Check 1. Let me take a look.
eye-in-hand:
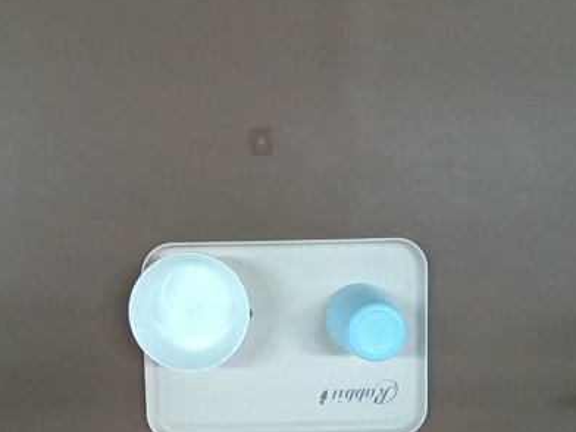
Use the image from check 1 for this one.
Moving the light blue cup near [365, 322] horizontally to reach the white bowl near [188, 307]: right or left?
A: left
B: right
A
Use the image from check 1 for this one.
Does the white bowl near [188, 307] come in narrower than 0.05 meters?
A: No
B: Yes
A
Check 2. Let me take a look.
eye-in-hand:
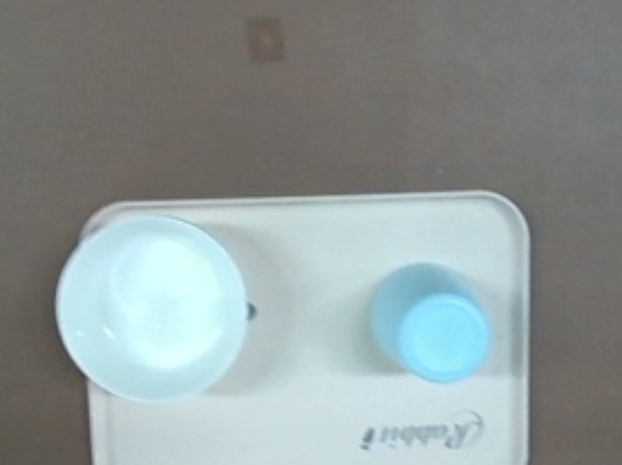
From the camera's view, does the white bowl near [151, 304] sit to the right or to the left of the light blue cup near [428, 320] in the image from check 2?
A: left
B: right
A
